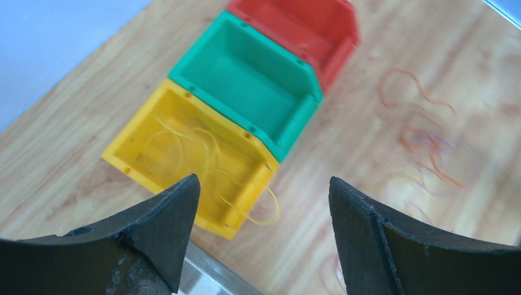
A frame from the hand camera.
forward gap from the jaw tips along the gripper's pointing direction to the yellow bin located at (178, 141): 17 centimetres
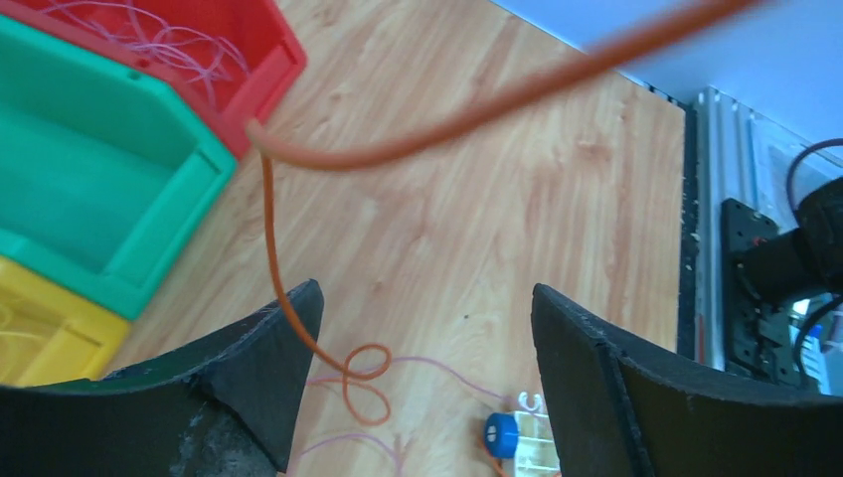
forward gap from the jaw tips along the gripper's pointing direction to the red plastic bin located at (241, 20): 26 centimetres
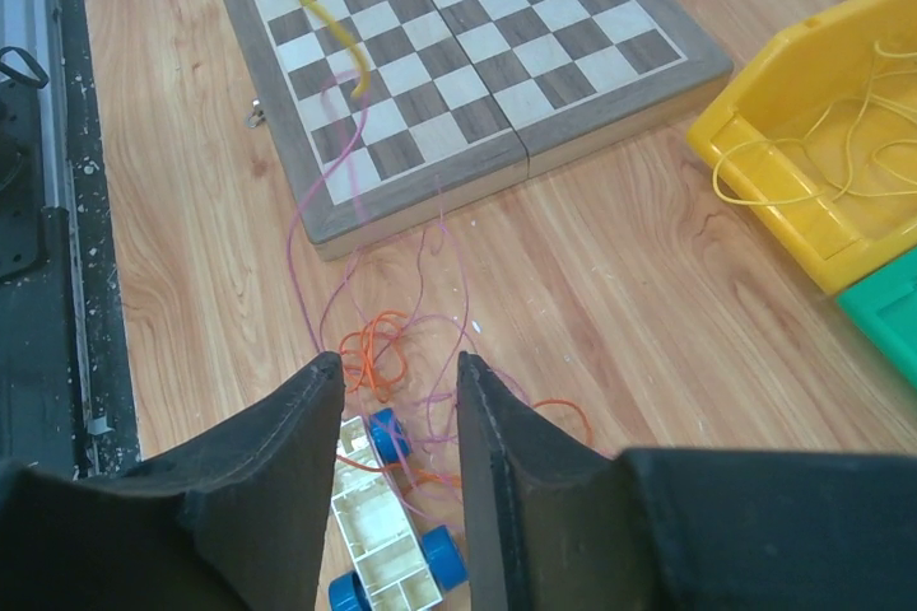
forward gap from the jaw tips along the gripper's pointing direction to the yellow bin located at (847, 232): 11 centimetres
